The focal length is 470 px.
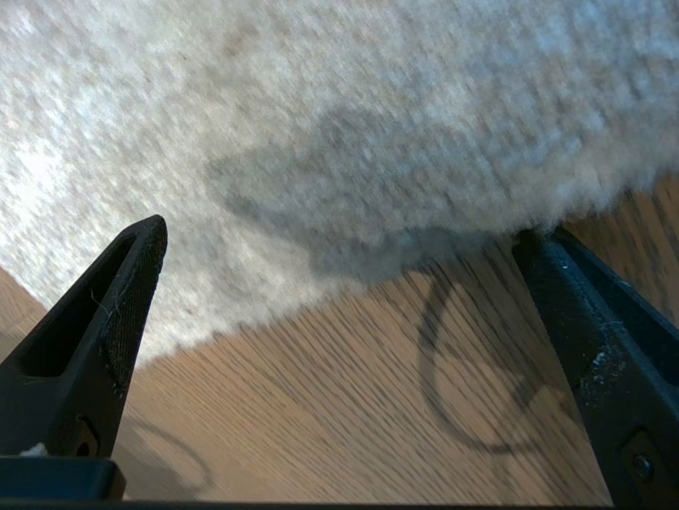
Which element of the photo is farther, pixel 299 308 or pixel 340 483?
pixel 340 483

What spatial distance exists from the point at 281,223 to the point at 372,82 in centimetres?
5.3

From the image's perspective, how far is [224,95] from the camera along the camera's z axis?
12.4 cm

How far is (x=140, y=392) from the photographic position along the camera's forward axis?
262mm

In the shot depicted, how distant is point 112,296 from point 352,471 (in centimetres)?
18.1

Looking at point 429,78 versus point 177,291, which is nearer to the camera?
point 429,78

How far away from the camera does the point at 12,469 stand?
56 mm

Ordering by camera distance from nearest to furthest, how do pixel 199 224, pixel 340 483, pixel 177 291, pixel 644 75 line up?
pixel 644 75
pixel 199 224
pixel 177 291
pixel 340 483

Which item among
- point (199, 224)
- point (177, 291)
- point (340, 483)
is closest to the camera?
point (199, 224)

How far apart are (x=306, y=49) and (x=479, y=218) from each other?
0.060 meters

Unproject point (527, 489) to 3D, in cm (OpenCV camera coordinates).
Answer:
(7.4, 9.3, 18.9)

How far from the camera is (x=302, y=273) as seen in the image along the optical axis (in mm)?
156

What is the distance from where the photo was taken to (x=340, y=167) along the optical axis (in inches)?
4.93

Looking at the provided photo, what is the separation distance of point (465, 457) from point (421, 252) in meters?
0.103

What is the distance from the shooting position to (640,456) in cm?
7.6

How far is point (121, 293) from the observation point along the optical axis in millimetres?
89

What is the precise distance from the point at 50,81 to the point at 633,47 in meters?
0.156

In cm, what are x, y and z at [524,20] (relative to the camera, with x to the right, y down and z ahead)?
(3.5, -4.5, 9.2)

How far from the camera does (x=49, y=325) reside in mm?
78

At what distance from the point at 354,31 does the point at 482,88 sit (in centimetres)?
3.0

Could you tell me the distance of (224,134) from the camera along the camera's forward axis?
0.131 m

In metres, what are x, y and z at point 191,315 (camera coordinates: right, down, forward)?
(-0.063, 0.026, 0.195)
